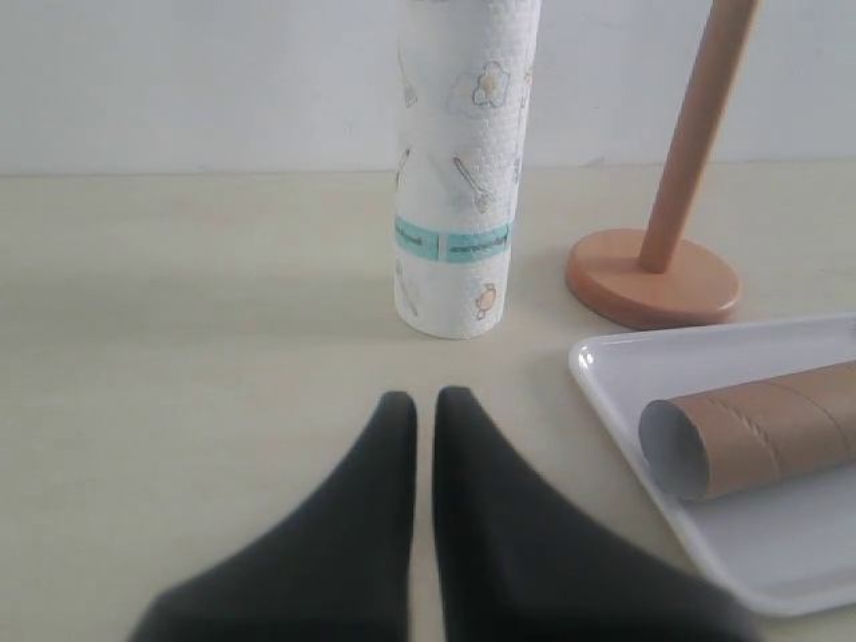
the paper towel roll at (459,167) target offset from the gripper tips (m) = right by 0.018, up by 0.005, forward by 0.282
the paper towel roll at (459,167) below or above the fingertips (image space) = above
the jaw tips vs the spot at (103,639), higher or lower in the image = higher
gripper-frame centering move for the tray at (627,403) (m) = right by 0.120, down by 0.130
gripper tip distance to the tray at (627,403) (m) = 0.304
